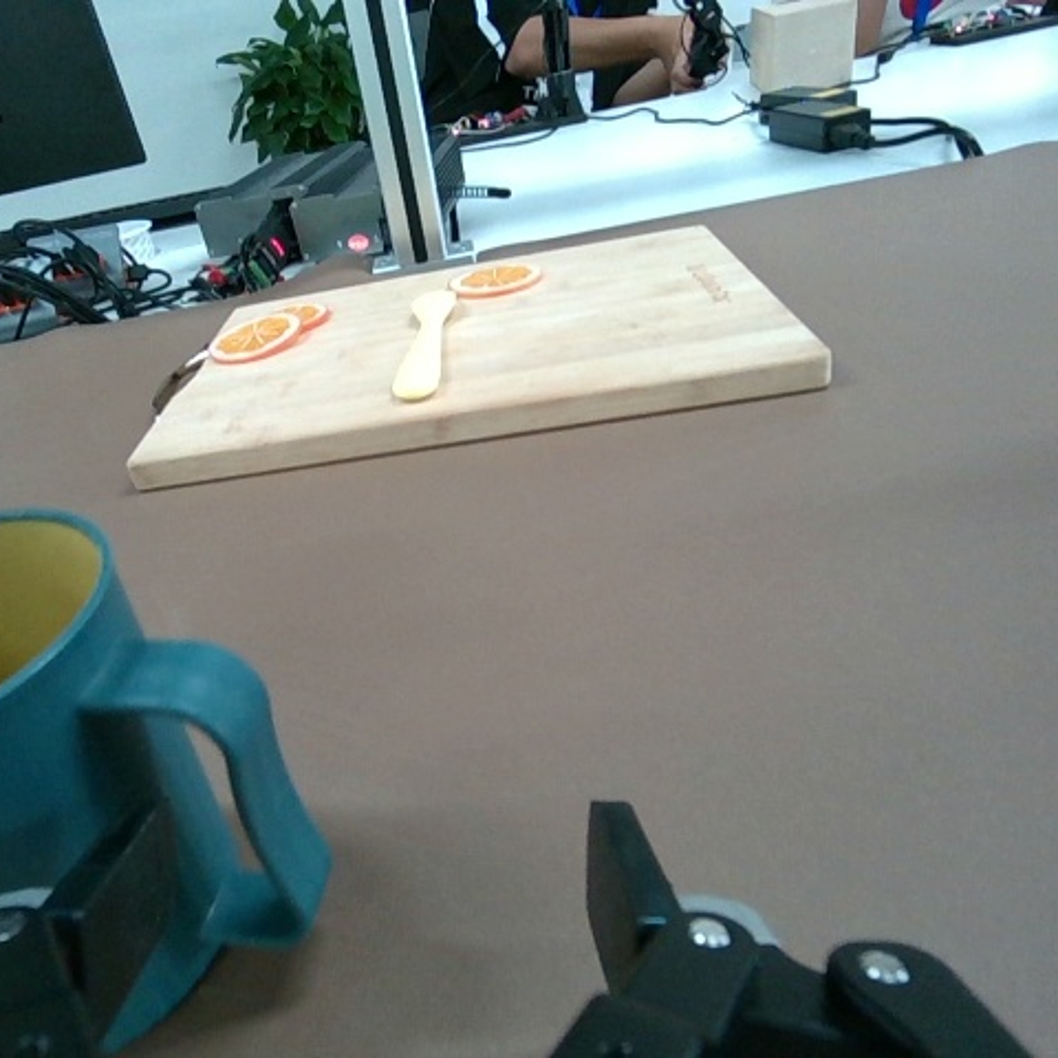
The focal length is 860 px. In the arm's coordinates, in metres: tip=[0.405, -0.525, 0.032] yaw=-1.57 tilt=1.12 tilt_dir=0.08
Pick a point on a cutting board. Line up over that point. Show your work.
Cutting board: pixel (602, 355)
Going straight down, the gripper lands at: (420, 983)
Error right in the image ≈ 0.095 m
Error up in the image ≈ 0.293 m
Image right, in the arm's axes = (cos(yaw), sin(yaw)) = (cos(-1.57), sin(-1.57)) = (0.001, -1.000)
Image up, in the arm's axes = (-sin(yaw), cos(yaw)) = (1.000, 0.001)
Move = error right × image right + error up × image up = 0.095 × (0.001, -1.000) + 0.293 × (1.000, 0.001) = (0.293, -0.095) m
Goal = tip + move = (0.405, -0.525) + (0.293, -0.095) = (0.698, -0.620) m
Distance to move = √(0.293² + (-0.095)²) = 0.308 m
Already lined up (within 0.02 m)? 0.308 ≥ 0.02, so no
